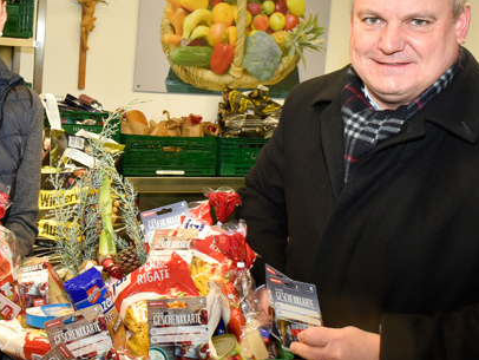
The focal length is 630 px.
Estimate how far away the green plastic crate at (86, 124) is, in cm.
361.9
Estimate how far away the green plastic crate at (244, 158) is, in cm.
414.5
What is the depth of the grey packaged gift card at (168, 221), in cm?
122.3
